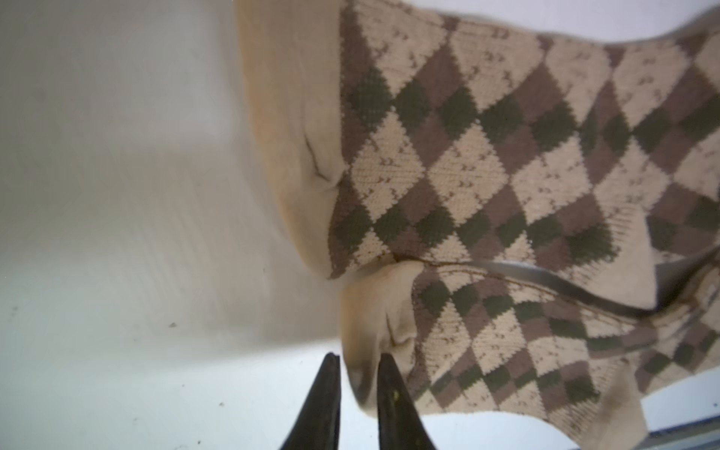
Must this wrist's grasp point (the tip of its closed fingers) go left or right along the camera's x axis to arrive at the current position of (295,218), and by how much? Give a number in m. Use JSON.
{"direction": "left", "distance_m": 0.021}

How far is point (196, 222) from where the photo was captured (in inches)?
3.49

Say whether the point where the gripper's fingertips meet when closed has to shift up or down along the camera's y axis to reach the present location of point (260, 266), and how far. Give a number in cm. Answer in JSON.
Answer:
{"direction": "up", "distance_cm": 3.5}

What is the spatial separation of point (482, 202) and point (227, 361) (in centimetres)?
12.2

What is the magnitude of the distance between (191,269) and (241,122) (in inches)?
2.15

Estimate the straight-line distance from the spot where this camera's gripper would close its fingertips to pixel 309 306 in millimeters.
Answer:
29

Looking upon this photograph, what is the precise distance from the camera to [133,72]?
73 millimetres

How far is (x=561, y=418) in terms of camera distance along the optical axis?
0.461ft

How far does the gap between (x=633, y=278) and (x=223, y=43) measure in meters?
0.16

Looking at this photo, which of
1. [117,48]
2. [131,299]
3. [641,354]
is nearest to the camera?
[117,48]

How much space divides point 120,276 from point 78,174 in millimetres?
35

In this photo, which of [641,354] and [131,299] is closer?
[131,299]

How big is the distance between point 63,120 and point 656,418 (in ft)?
1.01

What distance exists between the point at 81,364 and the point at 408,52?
16.5cm

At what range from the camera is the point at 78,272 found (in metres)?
0.09

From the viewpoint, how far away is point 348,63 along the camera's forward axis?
0.07m

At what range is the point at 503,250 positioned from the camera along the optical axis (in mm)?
96

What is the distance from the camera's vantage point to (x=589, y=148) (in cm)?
8.5

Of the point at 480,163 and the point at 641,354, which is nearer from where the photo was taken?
the point at 480,163

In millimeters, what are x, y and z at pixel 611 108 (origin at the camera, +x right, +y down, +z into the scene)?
(85, -36, 84)

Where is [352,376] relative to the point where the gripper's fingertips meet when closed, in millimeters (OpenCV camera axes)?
(-3, 7, 6)

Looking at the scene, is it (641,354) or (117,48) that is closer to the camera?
(117,48)

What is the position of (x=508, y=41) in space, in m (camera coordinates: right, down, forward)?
(0.046, -0.053, 0.078)

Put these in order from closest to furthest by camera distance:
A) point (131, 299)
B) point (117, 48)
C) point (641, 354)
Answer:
1. point (117, 48)
2. point (131, 299)
3. point (641, 354)

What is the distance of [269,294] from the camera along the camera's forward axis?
10.2 centimetres

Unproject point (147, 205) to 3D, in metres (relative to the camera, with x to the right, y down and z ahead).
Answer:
(-0.071, -0.006, 0.085)

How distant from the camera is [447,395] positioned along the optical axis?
12.2cm
